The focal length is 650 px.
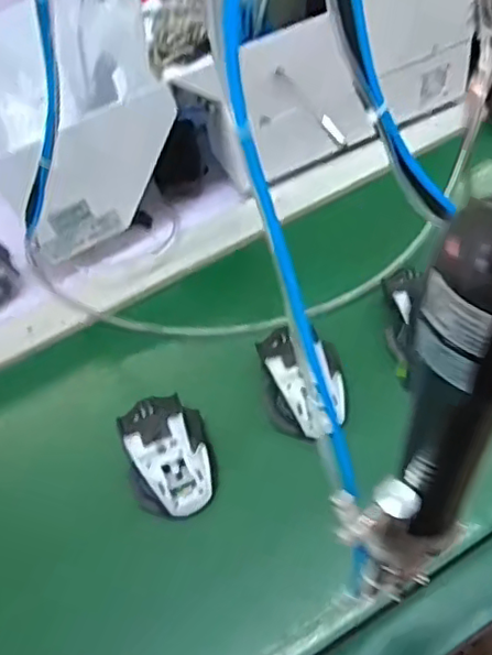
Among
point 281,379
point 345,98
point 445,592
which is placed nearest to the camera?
point 445,592

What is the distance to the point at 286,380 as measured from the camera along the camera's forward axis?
0.581 metres

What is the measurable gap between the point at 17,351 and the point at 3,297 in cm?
6.7

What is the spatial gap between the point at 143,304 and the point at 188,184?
0.171 meters

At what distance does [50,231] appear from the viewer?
693mm

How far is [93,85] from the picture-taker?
789 mm

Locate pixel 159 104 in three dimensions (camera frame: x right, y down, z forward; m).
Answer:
(-0.074, -0.198, 0.669)

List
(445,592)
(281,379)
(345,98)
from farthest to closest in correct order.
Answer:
(345,98), (281,379), (445,592)

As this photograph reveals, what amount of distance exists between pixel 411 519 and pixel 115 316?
1.598ft

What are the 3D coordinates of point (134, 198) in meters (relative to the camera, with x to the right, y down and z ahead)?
(-0.106, -0.121, 0.712)

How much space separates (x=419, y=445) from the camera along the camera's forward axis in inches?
9.99

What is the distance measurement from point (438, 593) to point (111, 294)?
1.494ft

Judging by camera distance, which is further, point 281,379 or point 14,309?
point 14,309

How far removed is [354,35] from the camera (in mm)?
309

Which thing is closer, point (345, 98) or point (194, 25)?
point (194, 25)

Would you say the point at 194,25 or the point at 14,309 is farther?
the point at 14,309

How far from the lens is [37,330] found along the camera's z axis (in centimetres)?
70.7

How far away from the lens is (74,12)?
75.8cm

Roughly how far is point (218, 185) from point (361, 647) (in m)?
0.543

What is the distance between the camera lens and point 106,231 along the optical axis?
0.720 metres

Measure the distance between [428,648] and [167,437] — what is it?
0.273 metres

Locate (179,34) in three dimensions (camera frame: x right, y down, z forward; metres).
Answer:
(-0.052, -0.247, 0.644)

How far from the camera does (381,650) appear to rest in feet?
1.442
